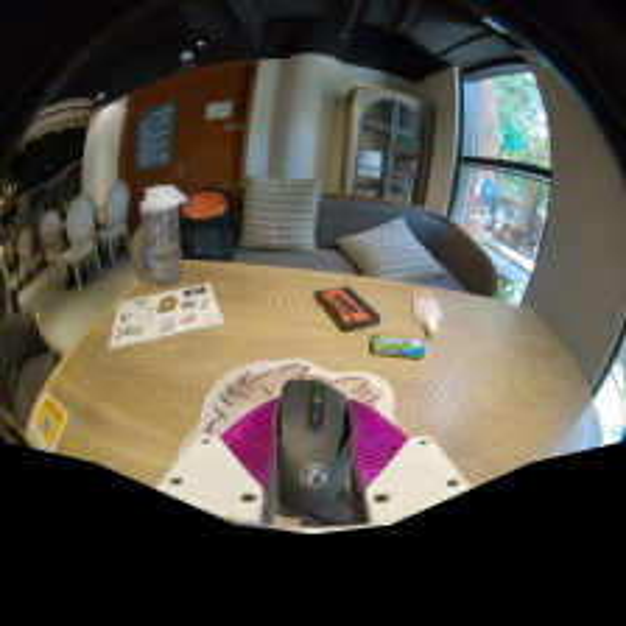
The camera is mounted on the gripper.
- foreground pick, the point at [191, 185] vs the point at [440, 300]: the point at [440, 300]
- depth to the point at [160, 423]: 22 centimeters
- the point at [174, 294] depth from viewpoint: 46 centimeters
